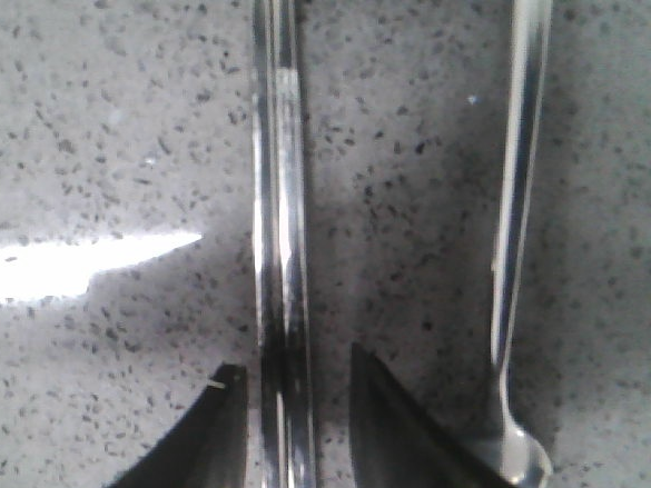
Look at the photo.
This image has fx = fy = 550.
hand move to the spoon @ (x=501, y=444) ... Right 4.8 centimeters / down 2.0 centimeters / forward 1.2 centimeters.
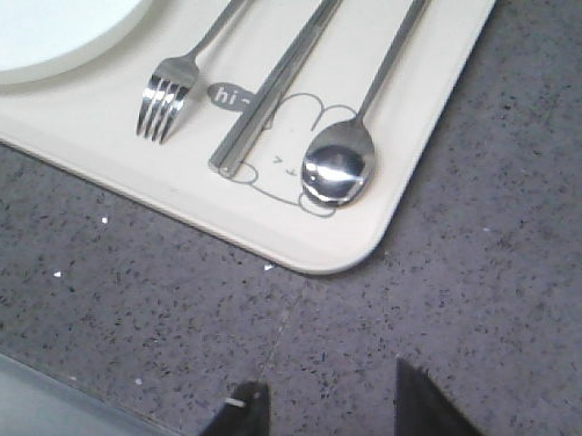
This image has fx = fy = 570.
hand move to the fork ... Left 8.6 centimeters / up 5.8 centimeters / forward 22.9 centimeters.
